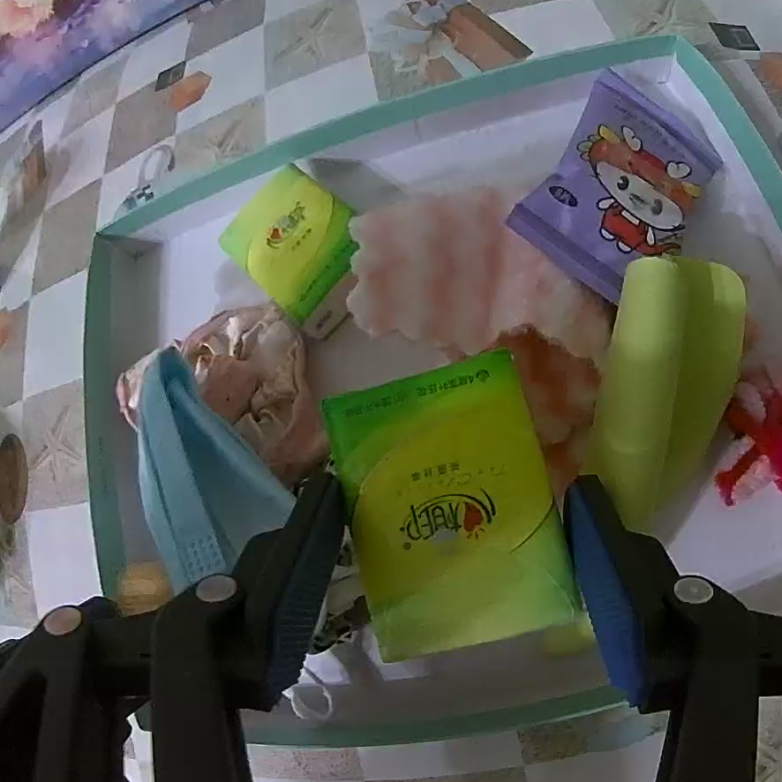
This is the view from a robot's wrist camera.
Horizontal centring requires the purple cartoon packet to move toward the left.
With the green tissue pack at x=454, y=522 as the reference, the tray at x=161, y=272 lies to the left in the picture.
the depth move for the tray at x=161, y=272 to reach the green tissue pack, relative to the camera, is closer
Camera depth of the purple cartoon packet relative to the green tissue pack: farther.
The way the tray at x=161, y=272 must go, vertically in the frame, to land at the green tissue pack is down.
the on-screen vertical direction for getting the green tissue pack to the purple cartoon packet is up
